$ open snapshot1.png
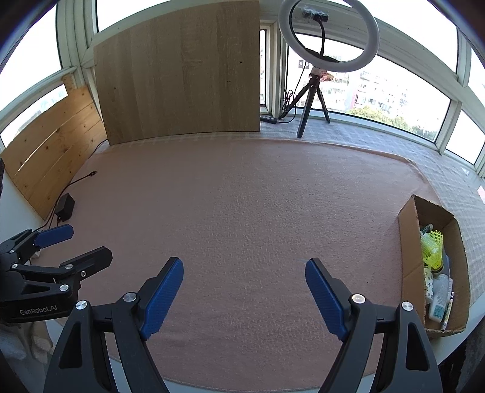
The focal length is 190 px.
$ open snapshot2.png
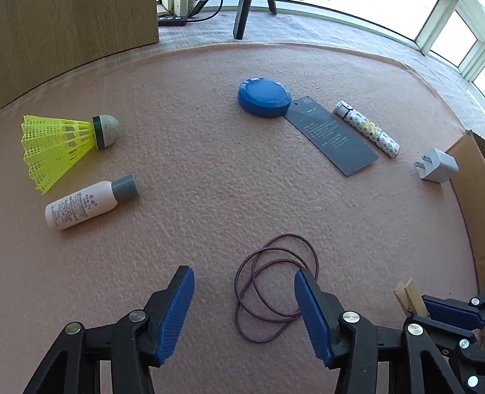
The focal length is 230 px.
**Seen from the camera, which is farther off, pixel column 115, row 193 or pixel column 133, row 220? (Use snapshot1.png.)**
Of pixel column 115, row 193 and pixel column 133, row 220, the more distant from the viewpoint is pixel column 115, row 193.

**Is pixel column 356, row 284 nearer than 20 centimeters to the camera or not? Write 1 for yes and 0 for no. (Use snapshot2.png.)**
1

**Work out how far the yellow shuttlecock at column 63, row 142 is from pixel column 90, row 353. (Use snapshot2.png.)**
A straight line from the yellow shuttlecock at column 63, row 142 to pixel column 90, row 353 would be 14.0 centimeters long.

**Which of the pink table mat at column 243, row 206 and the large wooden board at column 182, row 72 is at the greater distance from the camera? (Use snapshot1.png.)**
Of the pink table mat at column 243, row 206 and the large wooden board at column 182, row 72, the more distant from the viewpoint is the large wooden board.

